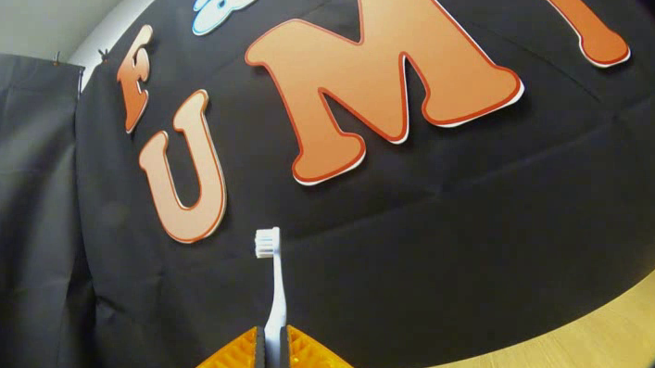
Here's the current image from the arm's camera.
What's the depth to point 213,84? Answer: ~0.545 meters
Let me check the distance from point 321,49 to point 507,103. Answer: ~0.291 meters
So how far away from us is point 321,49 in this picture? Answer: ~0.433 meters
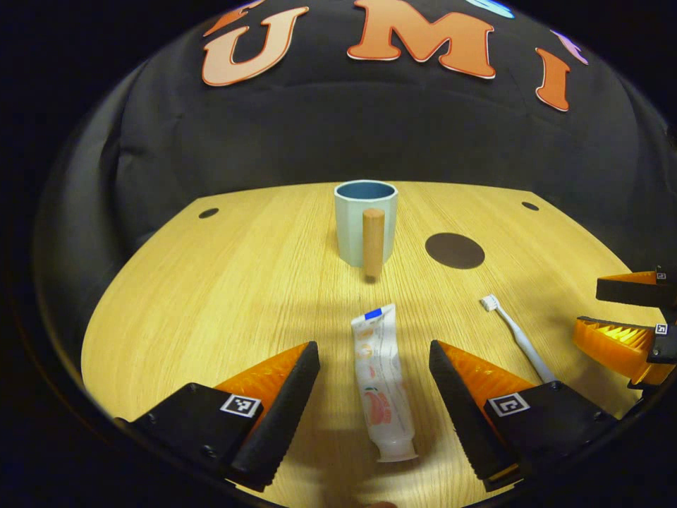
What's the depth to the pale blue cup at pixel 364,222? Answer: ~0.215 meters
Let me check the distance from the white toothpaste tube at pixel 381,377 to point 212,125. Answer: ~0.693 meters
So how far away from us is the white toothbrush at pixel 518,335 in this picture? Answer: ~0.165 meters
